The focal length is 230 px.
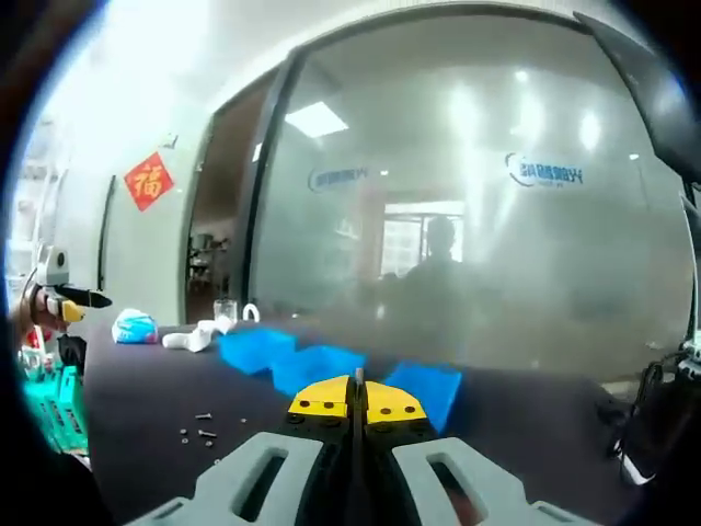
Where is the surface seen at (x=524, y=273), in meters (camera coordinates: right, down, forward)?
(0.392, 0.006, 0.471)

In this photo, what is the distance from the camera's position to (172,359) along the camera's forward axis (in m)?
0.350

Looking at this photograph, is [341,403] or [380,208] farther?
[380,208]

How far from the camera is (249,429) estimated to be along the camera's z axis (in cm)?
23.4

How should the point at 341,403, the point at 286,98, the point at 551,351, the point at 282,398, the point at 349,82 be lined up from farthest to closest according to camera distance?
1. the point at 286,98
2. the point at 349,82
3. the point at 551,351
4. the point at 282,398
5. the point at 341,403

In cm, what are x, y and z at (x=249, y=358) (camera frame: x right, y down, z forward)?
(-22.3, 17.2, 39.2)

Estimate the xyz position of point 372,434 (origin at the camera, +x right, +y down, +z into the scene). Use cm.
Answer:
(0.3, 5.4, 6.3)

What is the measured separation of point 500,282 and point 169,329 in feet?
3.088

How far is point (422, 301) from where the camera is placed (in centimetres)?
59.1

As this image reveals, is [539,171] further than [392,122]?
No

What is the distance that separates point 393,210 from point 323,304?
362 millimetres

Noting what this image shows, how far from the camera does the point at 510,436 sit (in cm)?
22.3

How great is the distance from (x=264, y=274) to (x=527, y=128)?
1052mm

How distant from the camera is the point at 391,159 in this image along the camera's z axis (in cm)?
63.6

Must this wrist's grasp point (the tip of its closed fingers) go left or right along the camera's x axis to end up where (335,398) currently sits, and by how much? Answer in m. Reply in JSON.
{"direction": "left", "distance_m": 0.023}

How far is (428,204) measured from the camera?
58.6 centimetres

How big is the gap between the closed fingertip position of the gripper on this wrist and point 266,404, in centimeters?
29.2

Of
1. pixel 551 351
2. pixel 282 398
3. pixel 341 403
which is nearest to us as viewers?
pixel 341 403

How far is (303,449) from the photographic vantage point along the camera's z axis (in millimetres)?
51

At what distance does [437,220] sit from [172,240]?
174.4 cm

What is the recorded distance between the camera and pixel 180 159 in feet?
3.928

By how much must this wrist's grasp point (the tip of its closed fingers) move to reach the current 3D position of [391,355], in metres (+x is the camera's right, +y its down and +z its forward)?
(0.065, 0.176, 0.475)

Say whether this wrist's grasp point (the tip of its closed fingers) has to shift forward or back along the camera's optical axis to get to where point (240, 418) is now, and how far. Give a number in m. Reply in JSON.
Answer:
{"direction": "forward", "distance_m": 0.126}

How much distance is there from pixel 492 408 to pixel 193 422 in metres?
0.479

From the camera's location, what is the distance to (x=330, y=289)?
723 mm

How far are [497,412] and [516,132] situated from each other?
26.98 inches

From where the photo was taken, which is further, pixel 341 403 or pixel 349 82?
pixel 349 82
